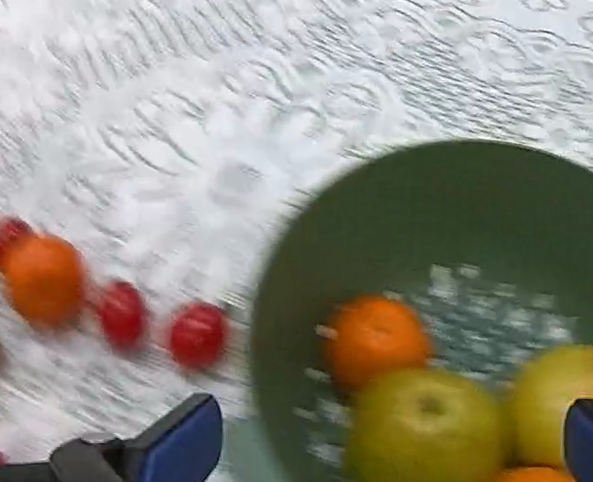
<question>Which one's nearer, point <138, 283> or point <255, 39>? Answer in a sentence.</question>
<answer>Between point <255, 39> and point <138, 283>, the nearer to the camera turns out to be point <138, 283>.</answer>
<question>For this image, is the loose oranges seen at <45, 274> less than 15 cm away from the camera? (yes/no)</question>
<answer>No</answer>
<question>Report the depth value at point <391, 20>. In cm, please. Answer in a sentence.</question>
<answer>Point <391, 20> is at a depth of 47.8 cm.</answer>
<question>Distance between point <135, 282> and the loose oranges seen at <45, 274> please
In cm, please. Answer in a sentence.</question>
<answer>The estimated distance from the loose oranges seen at <45, 274> to point <135, 282> is 5.4 cm.</answer>
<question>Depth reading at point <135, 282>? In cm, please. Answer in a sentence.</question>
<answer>From the lens, point <135, 282> is about 34.0 cm away.</answer>
